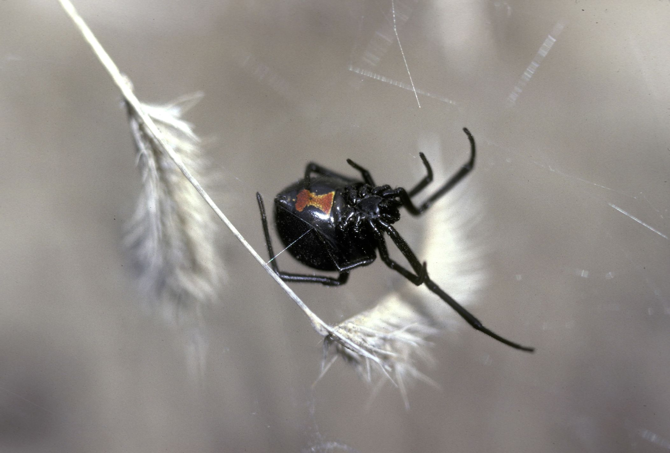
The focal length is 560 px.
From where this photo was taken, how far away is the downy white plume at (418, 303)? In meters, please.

0.053

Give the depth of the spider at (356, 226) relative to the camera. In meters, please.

0.051

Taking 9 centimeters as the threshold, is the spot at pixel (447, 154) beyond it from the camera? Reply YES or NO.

NO

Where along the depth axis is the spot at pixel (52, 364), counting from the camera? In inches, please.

2.3

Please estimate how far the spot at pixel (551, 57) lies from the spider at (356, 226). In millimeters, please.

26

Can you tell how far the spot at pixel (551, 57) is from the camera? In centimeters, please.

5.6

